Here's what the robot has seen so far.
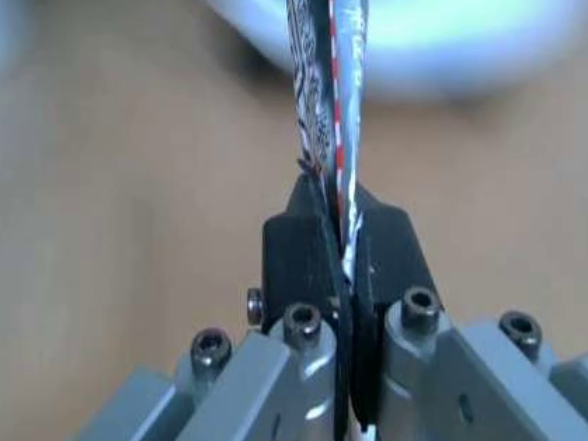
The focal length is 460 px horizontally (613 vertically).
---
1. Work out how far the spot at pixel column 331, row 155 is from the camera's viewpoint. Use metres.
0.117 metres
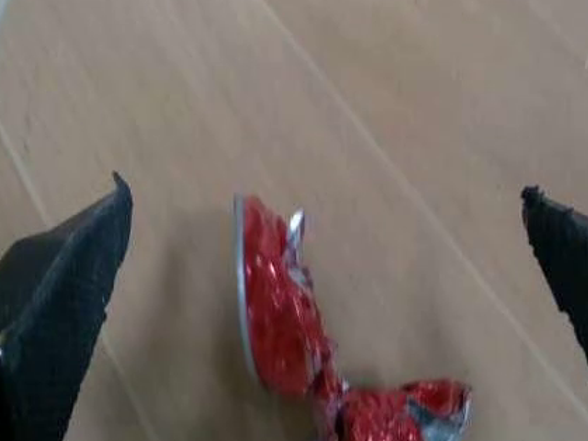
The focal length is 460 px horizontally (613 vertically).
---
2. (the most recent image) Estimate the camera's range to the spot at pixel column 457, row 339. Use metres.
0.216 metres
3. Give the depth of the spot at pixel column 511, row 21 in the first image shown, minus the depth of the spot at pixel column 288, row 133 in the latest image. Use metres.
0.150 metres
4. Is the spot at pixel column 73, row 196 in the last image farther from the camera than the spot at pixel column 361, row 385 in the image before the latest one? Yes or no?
Yes
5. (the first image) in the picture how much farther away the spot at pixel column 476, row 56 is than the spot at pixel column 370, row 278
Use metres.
0.314 metres
